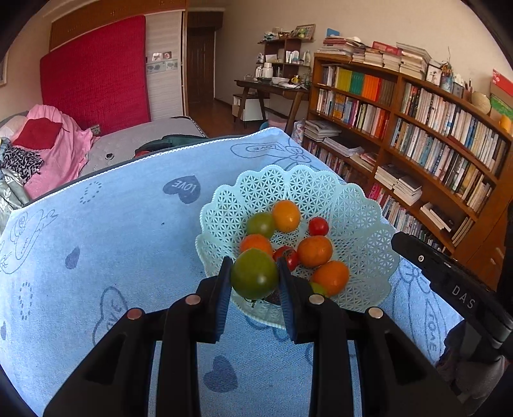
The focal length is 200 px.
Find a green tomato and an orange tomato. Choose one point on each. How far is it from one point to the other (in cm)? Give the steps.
Green tomato: at (253, 277), depth ≈ 10.1 cm
Orange tomato: at (285, 212), depth ≈ 23.8 cm
Difference across the image ≈ 5.1 cm
Depth difference = 23.8 - 10.1 = 13.7 cm
Total distance = sqrt(difference across the image^2 + depth difference^2) = sqrt(5.1^2 + 13.7^2) = 14.6 cm
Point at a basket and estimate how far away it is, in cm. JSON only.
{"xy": [360, 239], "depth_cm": 21.9}
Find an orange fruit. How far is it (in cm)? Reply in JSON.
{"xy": [314, 249], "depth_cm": 19.3}
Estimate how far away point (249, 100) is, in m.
2.436
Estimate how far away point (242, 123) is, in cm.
278.8
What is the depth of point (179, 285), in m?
0.194
